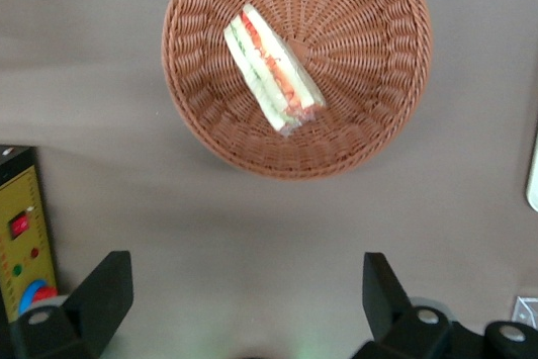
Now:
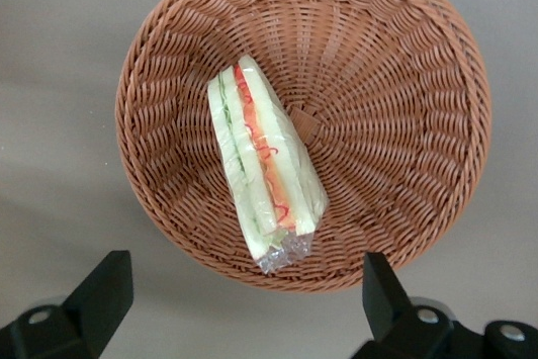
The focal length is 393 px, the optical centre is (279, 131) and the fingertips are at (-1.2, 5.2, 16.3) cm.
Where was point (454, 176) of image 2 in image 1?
[413, 66]
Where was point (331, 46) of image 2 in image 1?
out of view
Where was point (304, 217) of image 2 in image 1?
[306, 95]
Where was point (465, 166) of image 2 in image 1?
[418, 54]
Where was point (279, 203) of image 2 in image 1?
[287, 91]
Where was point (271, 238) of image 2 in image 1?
[286, 114]
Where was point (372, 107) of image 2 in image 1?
[345, 27]
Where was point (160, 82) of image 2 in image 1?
[189, 36]
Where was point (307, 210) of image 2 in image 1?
[308, 91]
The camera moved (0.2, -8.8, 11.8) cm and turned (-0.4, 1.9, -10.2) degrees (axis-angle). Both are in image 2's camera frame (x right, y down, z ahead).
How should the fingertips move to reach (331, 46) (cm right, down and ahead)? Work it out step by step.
In image 1: out of view, so can't triangulate
Depth by eye ≈ 32.1 cm
Right of the camera = (x - centre x) * depth / focal length = (331 - 279) * 32.1 / 393 = 4.2 cm
Down from the camera = (y - centre y) * depth / focal length = (46 - 131) * 32.1 / 393 = -6.9 cm
From the fingertips = (right, down, depth) - fingertips = (4.2, -6.9, 32.1) - (-1.2, 5.2, 16.3) = (5.4, -12.1, 15.8) cm
Between the fingers? no
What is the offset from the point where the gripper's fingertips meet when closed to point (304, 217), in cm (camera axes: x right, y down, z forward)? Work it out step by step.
In image 1: (306, 95)
Lens distortion: small
With the camera's turn undone = (306, 95) rotated by (0.4, -1.9, 10.2) degrees = (299, 97)
Shift in y = 97 - 217 = -120 px
Pixels from centre = 97 - 131 = -34 px
Depth = (focal length * move down - pixels from centre * move ahead) / shift = (393 * (-8.8) - (-34) * 11.8) / (-120) = (-3458.4 - (-401.2)) / (-120) = -3057.2 / (-120) = 25.5 cm
Right of the camera = (x - centre x) * depth / focal length = (304 - 279) * 25.5 / 393 = 1.6 cm
Down from the camera = (y - centre y) * depth / focal length = (217 - 131) * 25.5 / 393 = 5.6 cm
From the fingertips = (right, down, depth) - fingertips = (1.6, 5.6, 25.5) - (-1.2, 5.2, 16.3) = (2.8, 0.4, 9.2) cm
Between the fingers? no
